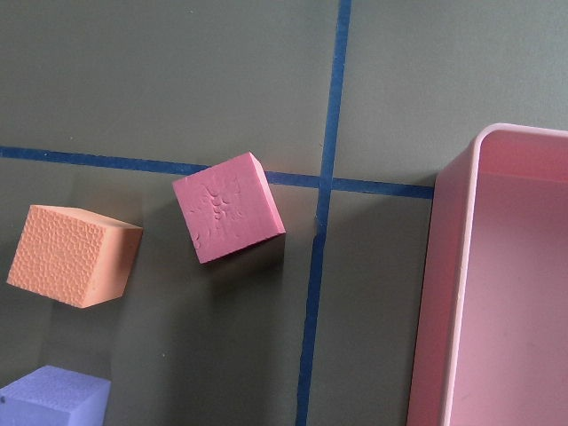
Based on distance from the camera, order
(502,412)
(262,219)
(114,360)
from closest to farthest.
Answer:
(262,219) < (502,412) < (114,360)

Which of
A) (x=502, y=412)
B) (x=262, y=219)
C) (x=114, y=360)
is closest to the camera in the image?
(x=262, y=219)

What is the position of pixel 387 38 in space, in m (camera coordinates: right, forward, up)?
(0.085, 0.341, 0.144)

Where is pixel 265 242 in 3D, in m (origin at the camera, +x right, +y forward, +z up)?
(-0.016, 0.341, -0.026)

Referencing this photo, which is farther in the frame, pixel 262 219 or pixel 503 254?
pixel 503 254

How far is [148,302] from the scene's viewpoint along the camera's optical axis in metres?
0.346

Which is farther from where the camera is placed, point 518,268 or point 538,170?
point 518,268

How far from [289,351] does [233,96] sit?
0.714 ft

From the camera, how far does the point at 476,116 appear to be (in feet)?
1.093

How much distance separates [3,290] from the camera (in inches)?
14.03

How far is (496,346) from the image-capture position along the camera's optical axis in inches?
12.65

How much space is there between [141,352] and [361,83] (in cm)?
29.1

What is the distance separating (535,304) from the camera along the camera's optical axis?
0.321 metres

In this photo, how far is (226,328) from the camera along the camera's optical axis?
1.117 ft

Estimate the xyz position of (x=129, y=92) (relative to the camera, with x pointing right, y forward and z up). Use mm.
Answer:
(-135, 355, 103)

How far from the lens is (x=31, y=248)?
0.292 m

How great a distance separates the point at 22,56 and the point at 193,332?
11.31 inches

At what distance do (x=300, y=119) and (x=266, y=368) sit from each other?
8.20 inches

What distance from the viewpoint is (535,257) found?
0.322m

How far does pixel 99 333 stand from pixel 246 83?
24.6cm

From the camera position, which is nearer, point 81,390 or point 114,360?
point 81,390

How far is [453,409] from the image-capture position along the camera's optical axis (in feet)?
1.055

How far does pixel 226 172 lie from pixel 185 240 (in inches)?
3.52
